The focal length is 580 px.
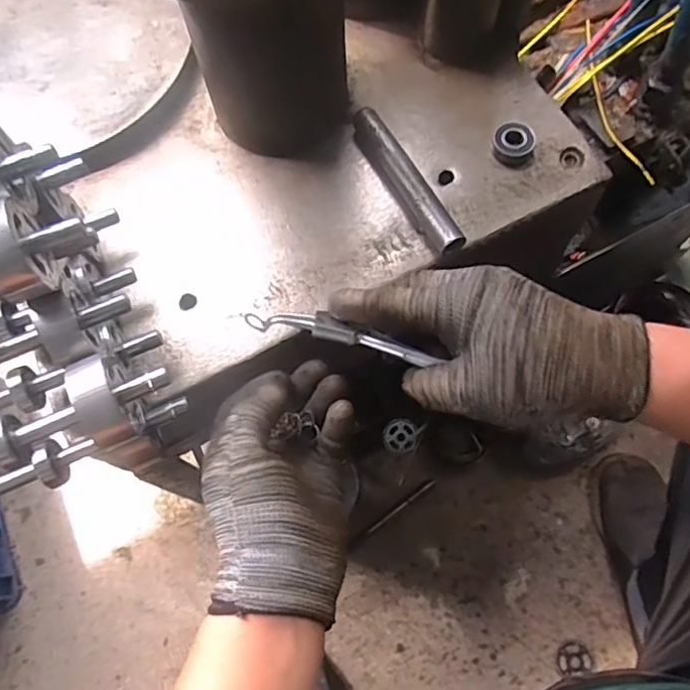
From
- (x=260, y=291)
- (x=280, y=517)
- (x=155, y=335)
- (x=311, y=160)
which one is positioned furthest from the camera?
(x=311, y=160)

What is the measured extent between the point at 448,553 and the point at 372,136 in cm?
55.9

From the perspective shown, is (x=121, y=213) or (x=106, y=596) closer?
(x=121, y=213)

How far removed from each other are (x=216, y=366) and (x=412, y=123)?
0.262 meters

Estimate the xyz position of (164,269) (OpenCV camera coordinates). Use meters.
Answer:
(-0.140, -0.059, 0.447)

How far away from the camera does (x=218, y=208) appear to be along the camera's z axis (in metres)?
0.466

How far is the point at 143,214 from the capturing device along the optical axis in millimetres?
466

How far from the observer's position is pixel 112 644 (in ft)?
2.491

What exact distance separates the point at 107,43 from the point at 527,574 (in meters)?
0.767

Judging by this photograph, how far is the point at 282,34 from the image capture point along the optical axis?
376 millimetres

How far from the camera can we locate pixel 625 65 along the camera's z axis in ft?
1.962

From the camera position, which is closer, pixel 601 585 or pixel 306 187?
pixel 306 187

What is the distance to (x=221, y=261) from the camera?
0.447 metres

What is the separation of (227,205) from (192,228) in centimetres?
3.3

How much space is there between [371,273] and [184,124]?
0.704 ft

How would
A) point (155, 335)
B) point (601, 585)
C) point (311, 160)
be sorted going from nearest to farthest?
point (155, 335), point (311, 160), point (601, 585)

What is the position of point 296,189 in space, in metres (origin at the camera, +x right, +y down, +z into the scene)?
(-0.039, -0.126, 0.466)

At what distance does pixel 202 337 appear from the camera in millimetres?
422

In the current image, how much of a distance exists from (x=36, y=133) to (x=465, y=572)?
69.3 centimetres

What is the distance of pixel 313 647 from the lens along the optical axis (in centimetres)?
29.4

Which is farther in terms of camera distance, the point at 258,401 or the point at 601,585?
the point at 601,585

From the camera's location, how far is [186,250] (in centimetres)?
45.3

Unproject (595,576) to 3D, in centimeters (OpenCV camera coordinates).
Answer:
(33.0, 30.5, 75.7)
